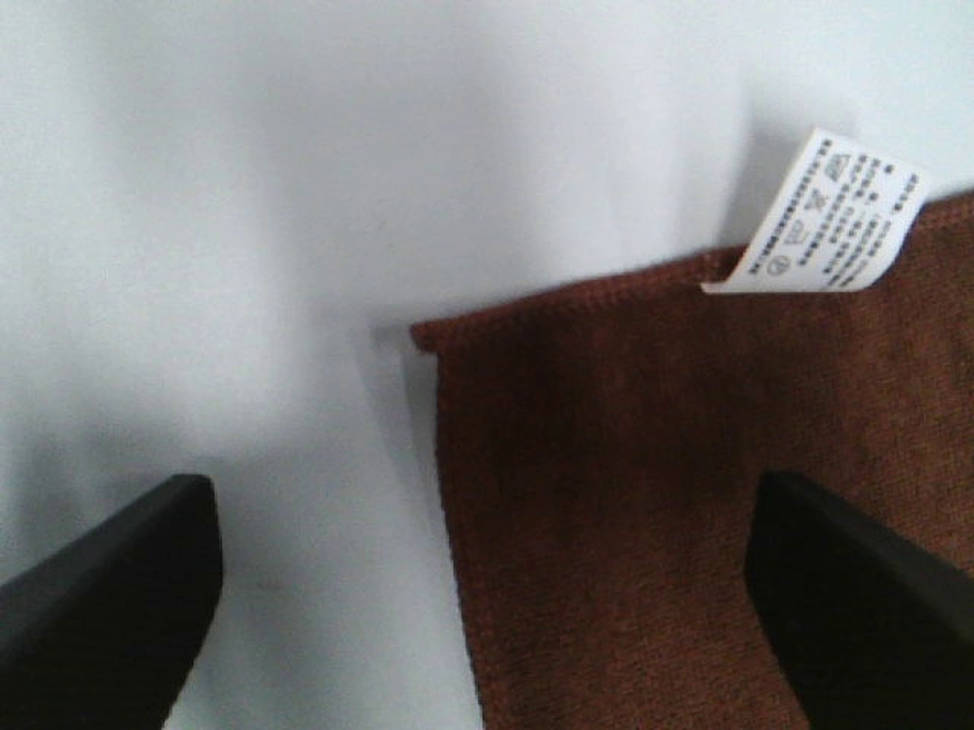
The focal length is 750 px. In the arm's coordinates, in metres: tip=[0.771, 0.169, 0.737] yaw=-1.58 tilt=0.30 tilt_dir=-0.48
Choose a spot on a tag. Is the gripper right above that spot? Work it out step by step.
Tag: at (822, 215)
Going straight down, the gripper lands at: (474, 509)
Error right in the picture ≈ 0.057 m
Error up in the picture ≈ 0.051 m
Picture right, in the arm's axes = (cos(yaw), sin(yaw)) = (cos(-1.58), sin(-1.58)) = (-0.009, -1.000)
Picture up, in the arm's axes = (-sin(yaw), cos(yaw)) = (1.000, -0.009)
Move = error right × picture right + error up × picture up = 0.057 × (-0.009, -1.000) + 0.051 × (1.000, -0.009) = (0.050, -0.057) m
Target = tip + move = (0.771, 0.169) + (0.050, -0.057) = (0.821, 0.112) m
Distance to move = √(0.050² + (-0.057)²) = 0.076 m
Lined up (within 0.02 m)? 0.076 ≥ 0.02, so no
